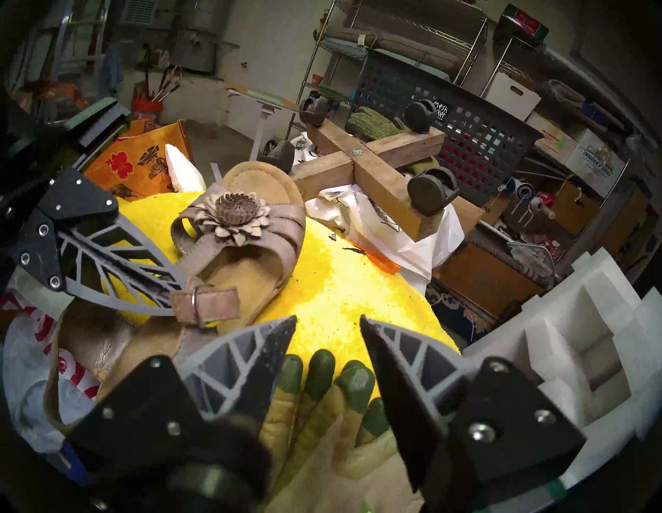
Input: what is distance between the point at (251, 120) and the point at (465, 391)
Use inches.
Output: ~127.5 inches
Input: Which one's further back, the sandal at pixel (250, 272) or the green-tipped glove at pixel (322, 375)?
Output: It's the sandal.
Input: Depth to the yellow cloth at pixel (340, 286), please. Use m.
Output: Roughly 0.260 metres from the viewpoint.
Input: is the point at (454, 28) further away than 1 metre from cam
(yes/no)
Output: Yes.
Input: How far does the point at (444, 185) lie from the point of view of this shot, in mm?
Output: I'd estimate 253 millimetres.
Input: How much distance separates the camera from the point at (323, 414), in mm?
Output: Its depth is about 138 millimetres.
